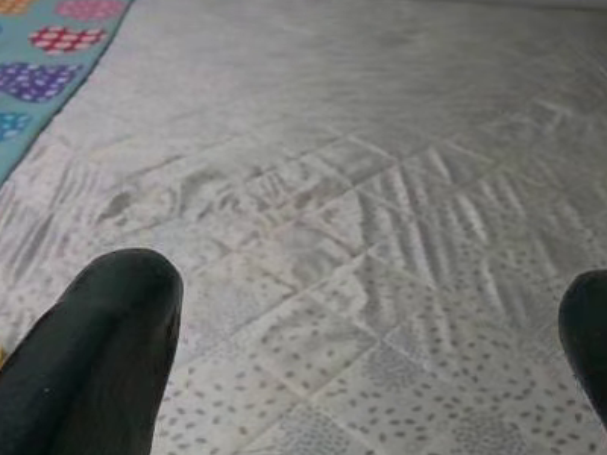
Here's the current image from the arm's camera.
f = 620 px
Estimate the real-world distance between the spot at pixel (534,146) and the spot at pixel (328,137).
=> 323 mm
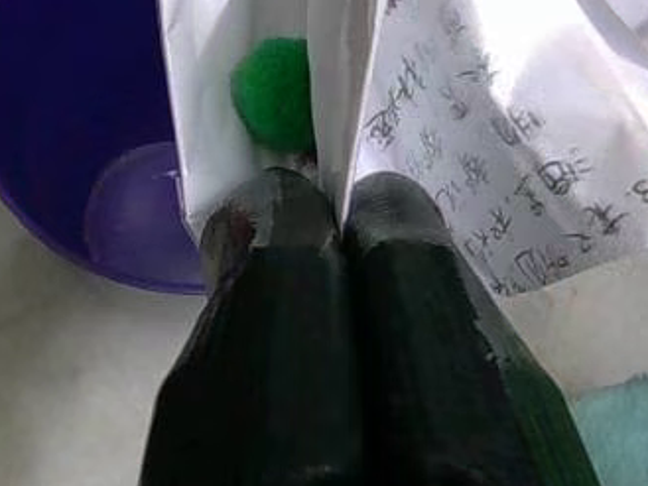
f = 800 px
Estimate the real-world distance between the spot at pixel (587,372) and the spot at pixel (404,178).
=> 786 mm
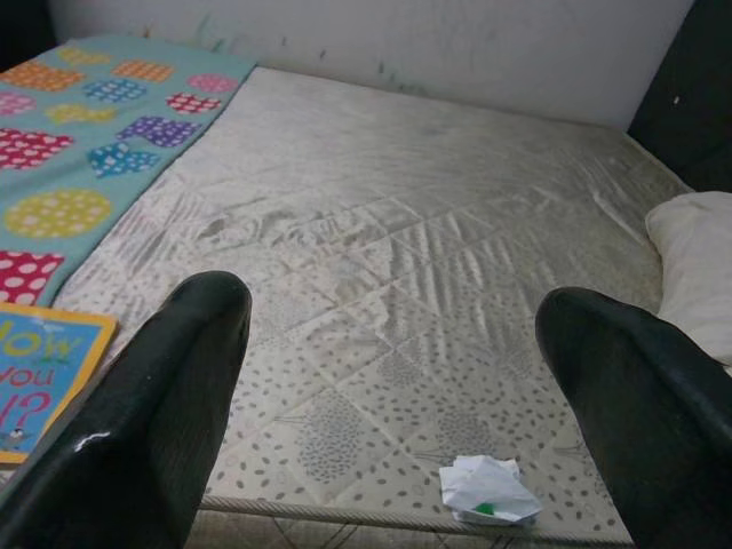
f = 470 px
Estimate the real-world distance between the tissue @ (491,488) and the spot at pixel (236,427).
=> 261 mm
